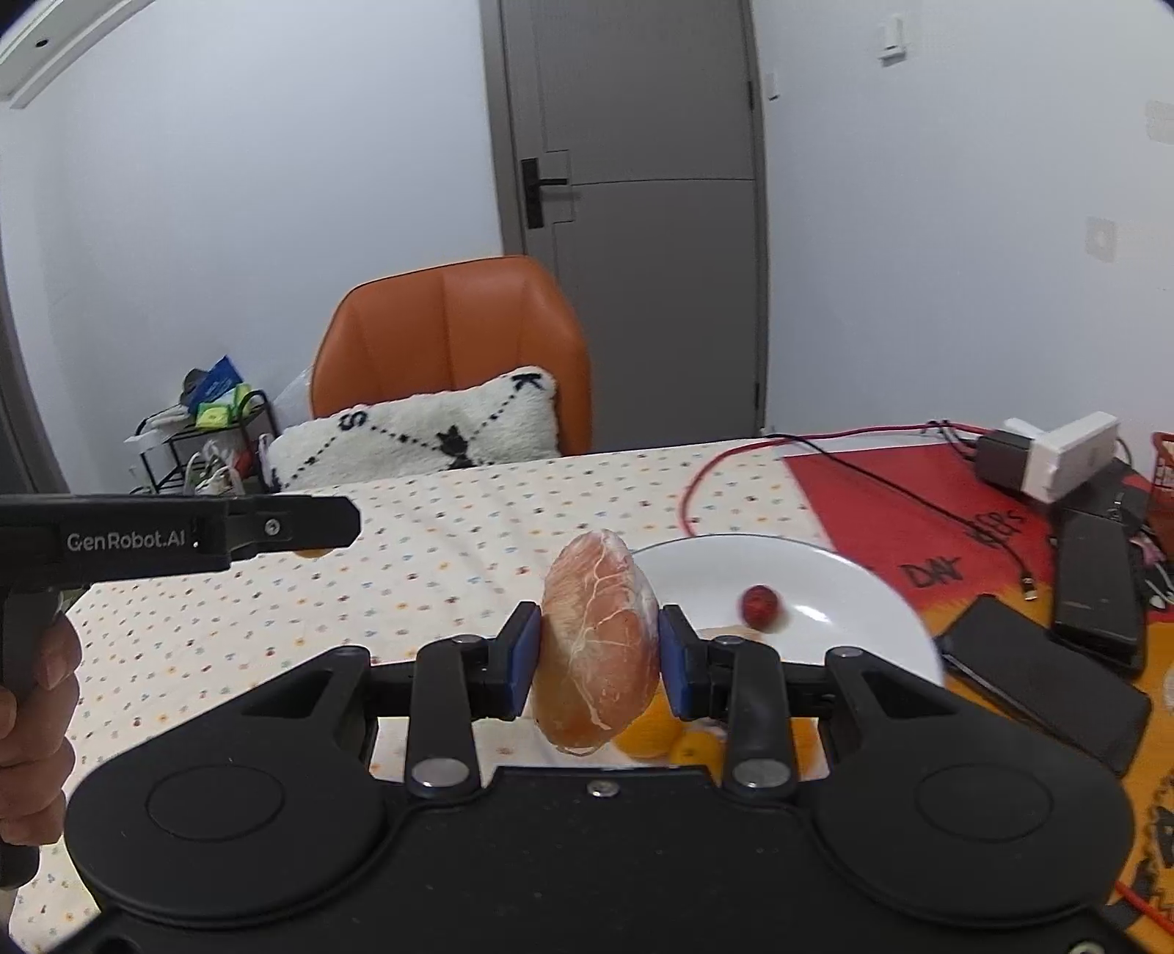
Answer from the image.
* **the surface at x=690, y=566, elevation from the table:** 0.029 m
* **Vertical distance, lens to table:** 0.239 m
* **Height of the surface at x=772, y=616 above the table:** 0.017 m
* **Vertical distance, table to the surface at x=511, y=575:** 0.000 m
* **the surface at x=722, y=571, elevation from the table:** 0.026 m
